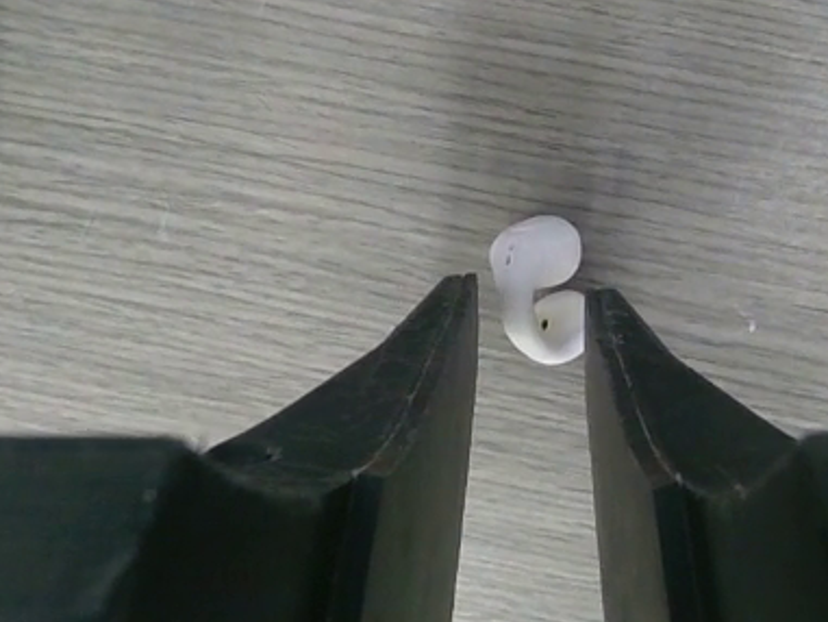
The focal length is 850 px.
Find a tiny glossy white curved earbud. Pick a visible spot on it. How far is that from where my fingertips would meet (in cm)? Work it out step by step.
Where the fingertips would meet: pixel (526, 312), depth ~ 14.9 cm
Tiny glossy white curved earbud: pixel (535, 255), depth ~ 15.6 cm
Ahead = object depth - fingertip depth = 15.6 - 14.9 = 0.7 cm
Right of the fingertips ~ 0.2 cm
Down from the fingertips ~ -1.0 cm
Straight-line distance = sqrt(ahead**2 + right**2 + down**2) = sqrt(0.7**2 + 0.2**2 + (-1.0)**2) = 1.2 cm
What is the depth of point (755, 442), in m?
0.08
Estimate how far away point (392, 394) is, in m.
0.09
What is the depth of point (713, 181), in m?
0.16
